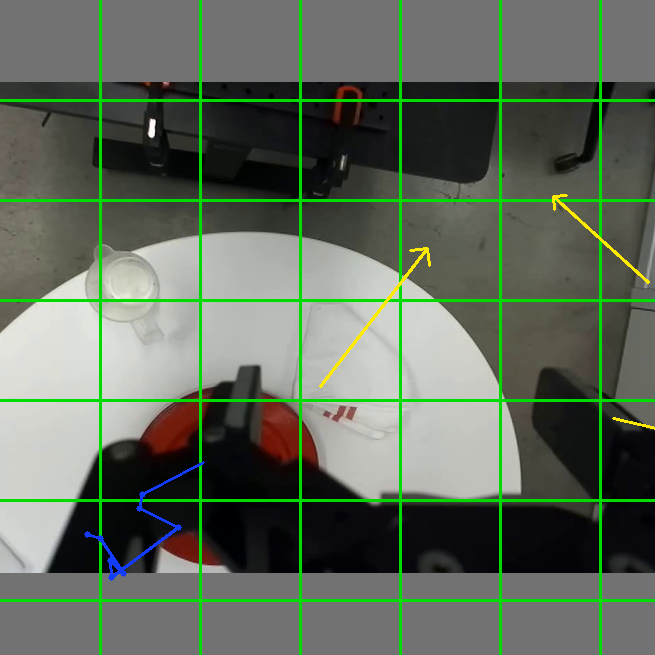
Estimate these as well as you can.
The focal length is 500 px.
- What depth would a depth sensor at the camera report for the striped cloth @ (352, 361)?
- around 74.8 cm
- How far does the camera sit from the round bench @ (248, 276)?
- around 69.3 cm
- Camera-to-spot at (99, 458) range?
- around 10.2 cm
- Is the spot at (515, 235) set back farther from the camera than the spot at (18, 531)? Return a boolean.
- true
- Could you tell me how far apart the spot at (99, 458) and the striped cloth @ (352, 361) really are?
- around 65.2 cm
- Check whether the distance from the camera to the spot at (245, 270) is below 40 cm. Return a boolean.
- false
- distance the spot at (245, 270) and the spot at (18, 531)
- around 47.2 cm
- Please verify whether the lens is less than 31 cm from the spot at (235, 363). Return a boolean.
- false
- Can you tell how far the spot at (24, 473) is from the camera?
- around 65.3 cm
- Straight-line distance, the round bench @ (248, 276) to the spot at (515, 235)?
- around 126.7 cm
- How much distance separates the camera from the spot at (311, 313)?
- around 72.2 cm
